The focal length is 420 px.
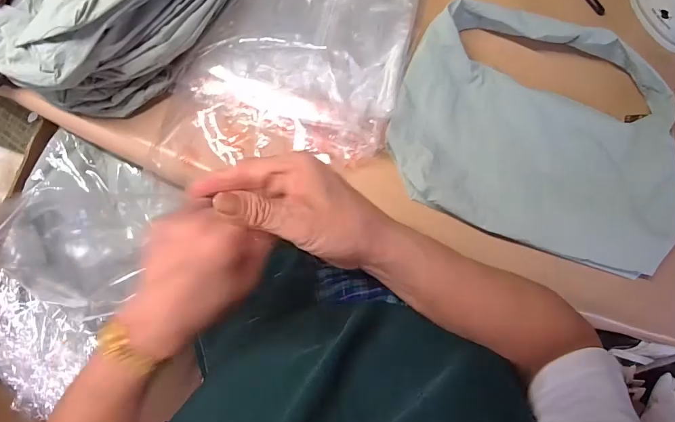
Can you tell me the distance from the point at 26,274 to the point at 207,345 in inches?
15.46

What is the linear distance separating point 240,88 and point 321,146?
11.7cm

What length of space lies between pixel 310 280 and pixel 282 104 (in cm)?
19.8

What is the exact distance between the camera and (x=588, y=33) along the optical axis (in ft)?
1.415

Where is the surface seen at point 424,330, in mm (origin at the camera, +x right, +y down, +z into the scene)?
(71, 96, 320)

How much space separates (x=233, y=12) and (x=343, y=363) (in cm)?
41.7

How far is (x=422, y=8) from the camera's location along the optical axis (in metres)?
0.470

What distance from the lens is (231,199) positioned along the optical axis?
0.236m

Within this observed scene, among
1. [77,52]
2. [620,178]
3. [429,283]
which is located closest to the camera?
[429,283]

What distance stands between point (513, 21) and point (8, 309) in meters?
0.904

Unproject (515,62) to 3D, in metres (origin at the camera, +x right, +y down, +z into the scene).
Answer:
(0.241, -0.184, 0.489)

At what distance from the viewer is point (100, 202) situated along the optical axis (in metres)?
0.621

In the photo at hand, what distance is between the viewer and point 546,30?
0.433m

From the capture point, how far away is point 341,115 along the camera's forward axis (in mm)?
445

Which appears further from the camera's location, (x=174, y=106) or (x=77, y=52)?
(x=174, y=106)

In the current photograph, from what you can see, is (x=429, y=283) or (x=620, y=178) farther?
(x=620, y=178)

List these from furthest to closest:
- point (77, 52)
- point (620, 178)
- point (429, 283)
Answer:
point (620, 178)
point (77, 52)
point (429, 283)

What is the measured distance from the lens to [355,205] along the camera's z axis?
268 millimetres

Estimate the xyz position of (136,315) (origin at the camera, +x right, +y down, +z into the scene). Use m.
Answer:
(-0.131, 0.074, 0.251)

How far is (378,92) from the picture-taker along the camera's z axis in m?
0.448

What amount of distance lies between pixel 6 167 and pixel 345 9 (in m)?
0.938

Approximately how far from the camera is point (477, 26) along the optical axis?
1.536 ft
